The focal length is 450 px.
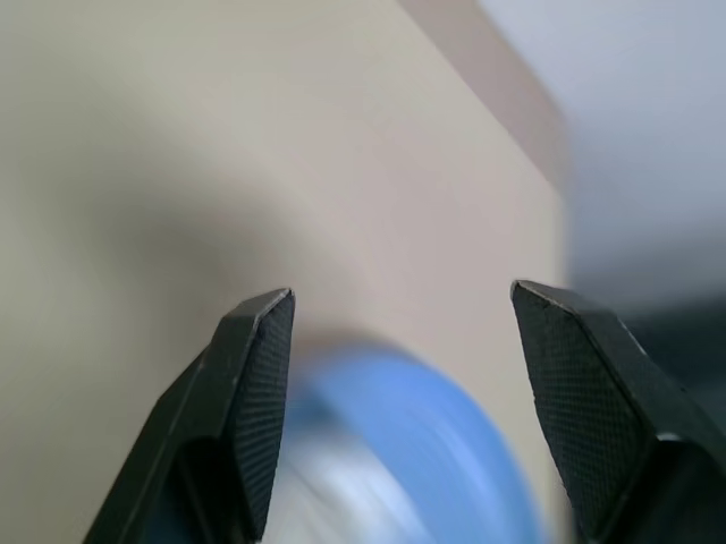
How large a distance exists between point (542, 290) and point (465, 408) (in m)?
0.17

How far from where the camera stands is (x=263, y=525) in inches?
2.89

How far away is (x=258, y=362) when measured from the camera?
0.235 feet

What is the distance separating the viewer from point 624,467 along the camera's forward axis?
0.198 ft

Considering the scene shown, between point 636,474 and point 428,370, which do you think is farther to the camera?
point 428,370

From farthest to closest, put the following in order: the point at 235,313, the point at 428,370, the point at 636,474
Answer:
the point at 428,370
the point at 235,313
the point at 636,474

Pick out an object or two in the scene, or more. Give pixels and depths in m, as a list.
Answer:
- blue plate (421, 455): 0.215 m

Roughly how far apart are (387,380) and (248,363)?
155 millimetres

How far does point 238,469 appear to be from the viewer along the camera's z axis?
6.2cm

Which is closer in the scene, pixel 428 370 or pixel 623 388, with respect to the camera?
pixel 623 388

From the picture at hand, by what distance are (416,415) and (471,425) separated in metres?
0.04

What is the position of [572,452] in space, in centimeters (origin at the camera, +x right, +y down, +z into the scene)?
(3.6, 3.0, 7.4)

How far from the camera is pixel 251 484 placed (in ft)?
0.22

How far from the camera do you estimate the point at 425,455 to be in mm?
217

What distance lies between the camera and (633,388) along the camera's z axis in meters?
0.06

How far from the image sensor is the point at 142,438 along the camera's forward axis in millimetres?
61

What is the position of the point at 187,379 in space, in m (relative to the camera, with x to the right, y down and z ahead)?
(-0.025, 0.016, 0.066)

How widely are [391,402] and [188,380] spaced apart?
160 millimetres
